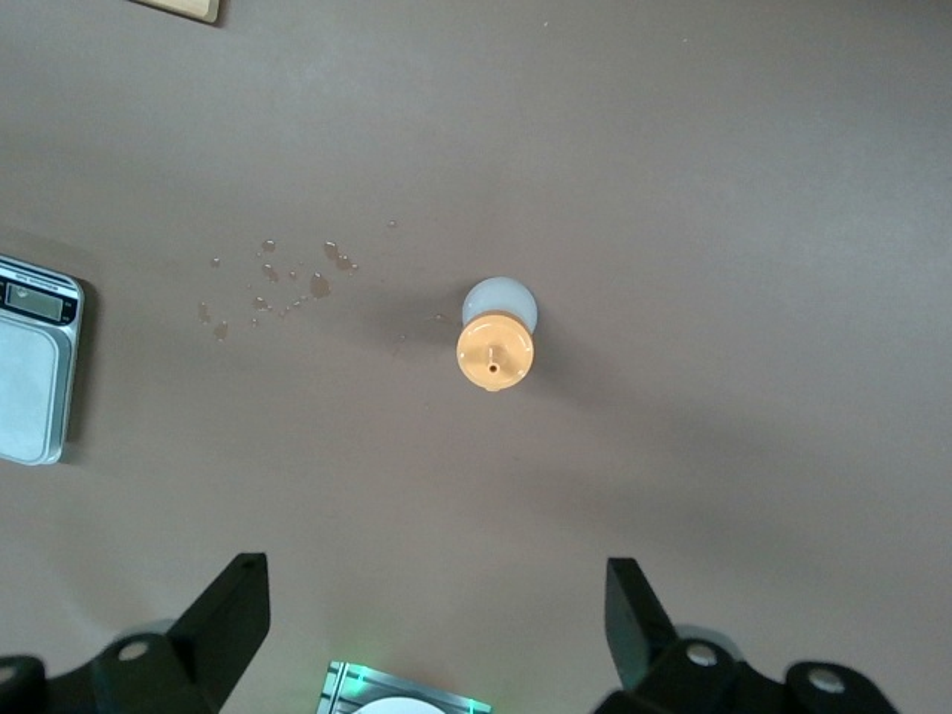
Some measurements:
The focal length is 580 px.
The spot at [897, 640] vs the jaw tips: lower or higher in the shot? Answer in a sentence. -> The spot at [897, 640] is lower in the shot.
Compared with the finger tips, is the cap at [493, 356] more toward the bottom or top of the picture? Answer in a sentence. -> The cap at [493, 356] is closer to the top edge than the finger tips.
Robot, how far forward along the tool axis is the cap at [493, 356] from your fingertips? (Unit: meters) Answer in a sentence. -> The along-axis distance from the fingertips to the cap at [493, 356] works out to 0.235 metres.
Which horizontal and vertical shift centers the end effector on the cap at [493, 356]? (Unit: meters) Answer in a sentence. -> Getting the TCP in line with the cap at [493, 356] takes 0.022 metres right and 0.035 metres up.
